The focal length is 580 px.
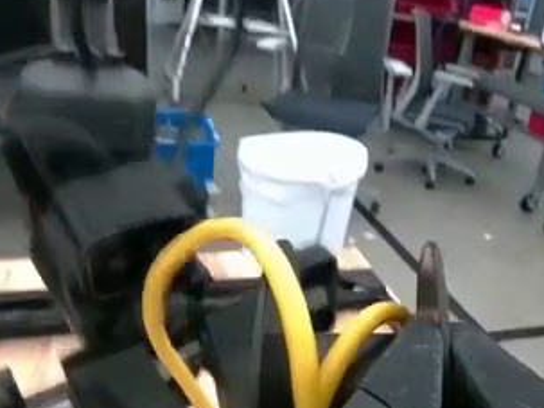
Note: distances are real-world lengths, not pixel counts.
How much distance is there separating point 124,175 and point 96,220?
27 mm

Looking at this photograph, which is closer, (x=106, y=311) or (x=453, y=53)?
(x=106, y=311)

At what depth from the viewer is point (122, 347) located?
0.262 metres

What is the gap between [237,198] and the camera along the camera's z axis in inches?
117.49

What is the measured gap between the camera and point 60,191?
0.888 ft

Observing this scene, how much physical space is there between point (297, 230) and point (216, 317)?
1.601 meters

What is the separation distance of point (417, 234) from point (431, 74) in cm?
112.8

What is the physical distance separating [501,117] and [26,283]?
3.530m

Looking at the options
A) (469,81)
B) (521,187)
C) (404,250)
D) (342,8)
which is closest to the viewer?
(404,250)

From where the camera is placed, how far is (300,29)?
10.517 feet

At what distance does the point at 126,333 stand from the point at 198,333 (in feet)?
0.101

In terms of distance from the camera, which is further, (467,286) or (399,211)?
(399,211)

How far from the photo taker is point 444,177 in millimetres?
3786

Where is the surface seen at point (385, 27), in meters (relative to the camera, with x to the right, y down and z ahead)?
(0.582, -0.897, 2.968)

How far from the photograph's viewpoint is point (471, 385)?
0.076 m

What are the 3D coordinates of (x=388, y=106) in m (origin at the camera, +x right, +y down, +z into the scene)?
(0.637, -0.526, 3.131)

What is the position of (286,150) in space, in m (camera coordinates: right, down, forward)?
(0.055, -0.175, 1.950)

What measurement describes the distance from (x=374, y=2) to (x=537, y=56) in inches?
48.38

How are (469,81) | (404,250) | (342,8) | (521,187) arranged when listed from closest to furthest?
(404,250) → (342,8) → (469,81) → (521,187)

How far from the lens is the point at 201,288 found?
0.286 metres

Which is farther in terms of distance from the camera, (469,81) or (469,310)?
(469,81)

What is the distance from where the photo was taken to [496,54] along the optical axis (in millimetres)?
3746

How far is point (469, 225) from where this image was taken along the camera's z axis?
306.2cm
